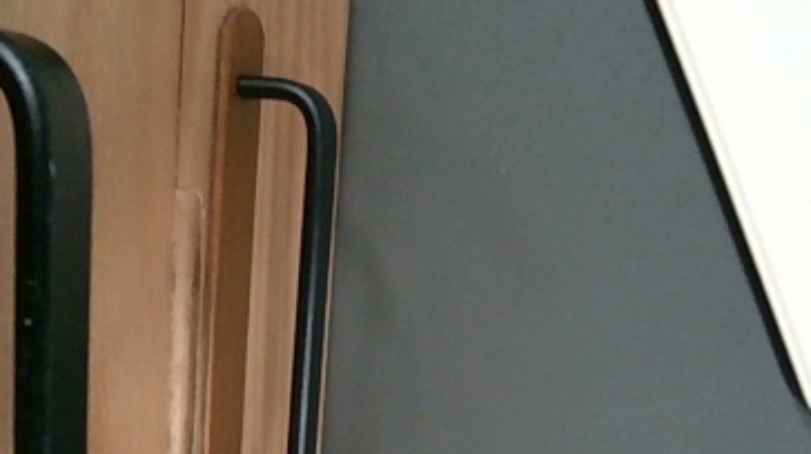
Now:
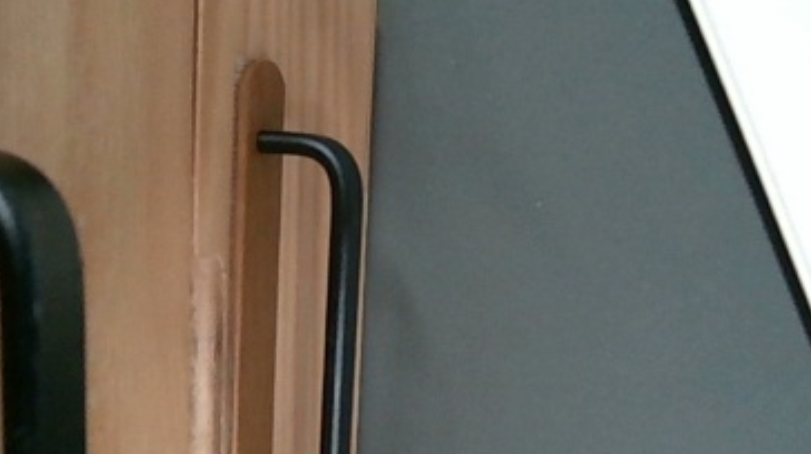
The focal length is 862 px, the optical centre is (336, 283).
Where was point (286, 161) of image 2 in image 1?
[264, 107]
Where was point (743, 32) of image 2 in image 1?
[696, 7]
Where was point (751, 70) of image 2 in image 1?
[704, 43]
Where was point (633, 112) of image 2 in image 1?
[594, 82]
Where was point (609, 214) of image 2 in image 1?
[569, 180]
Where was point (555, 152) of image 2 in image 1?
[520, 120]
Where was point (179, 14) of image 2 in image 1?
out of view
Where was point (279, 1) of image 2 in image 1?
out of view
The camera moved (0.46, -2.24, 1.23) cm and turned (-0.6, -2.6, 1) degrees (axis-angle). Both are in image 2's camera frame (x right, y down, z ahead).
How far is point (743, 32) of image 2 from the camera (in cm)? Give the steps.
Match in image 1: (696, 7)
Lens distortion: small
With the camera's turn undone = (696, 7) rotated by (0.6, 2.6, -1) degrees = (739, -15)
Shift in y = -15 − 32 = -47 px
Pixels from centre = -15 − 283 = -298 px
Depth = (focal length × move down − pixels from centre × move ahead) / shift = (862 × (-2.24) − (-298) × 1.23) / (-47) = (-1930.88 − (-366.54)) / (-47) = -1564.34 / (-47) = 33.3 cm
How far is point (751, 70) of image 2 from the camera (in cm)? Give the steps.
Match in image 1: (704, 43)
Lens distortion: small
With the camera's turn undone = (704, 43) rotated by (0.6, 2.6, -1) degrees = (748, 21)
Shift in y = 21 − 70 = -49 px
Pixels from centre = 21 − 283 = -262 px
Depth = (focal length × move down − pixels from centre × move ahead) / shift = (862 × (-2.24) − (-262) × 1.23) / (-49) = (-1930.88 − (-322.26)) / (-49) = -1608.62 / (-49) = 32.8 cm
